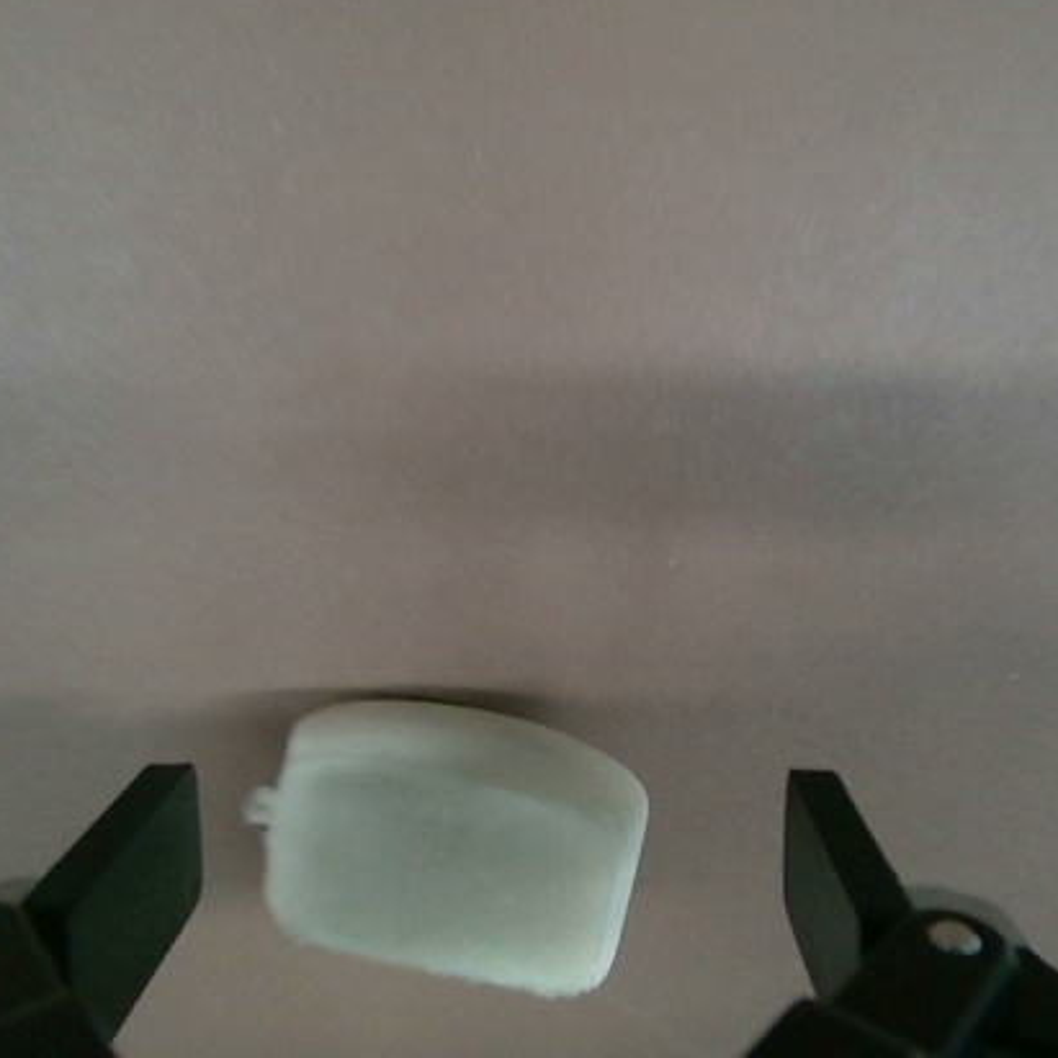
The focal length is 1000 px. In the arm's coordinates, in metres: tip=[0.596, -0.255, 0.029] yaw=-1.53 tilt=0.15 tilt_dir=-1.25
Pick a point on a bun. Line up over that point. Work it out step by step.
Bun: pixel (462, 848)
Spot straight below the gripper: (483, 789)
Offset right in the image ≈ -0.004 m
Offset up in the image ≈ -0.010 m
Image right, in the arm's axes = (cos(yaw), sin(yaw)) = (cos(-1.53), sin(-1.53)) = (0.041, -0.999)
Image up, in the arm's axes = (-sin(yaw), cos(yaw)) = (0.999, 0.041)
Move = offset right × image right + offset up × image up = -0.004 × (0.041, -0.999) + (-0.010) × (0.999, 0.041) = (-0.010, 0.004) m
Goal = tip + move = (0.596, -0.255) + (-0.010, 0.004) = (0.586, -0.251) m
Length of the move = √((-0.010)² + 0.004²) = 0.011 m
Lined up before moving (within 0.02 m)? 0.011 < 0.02, so yes
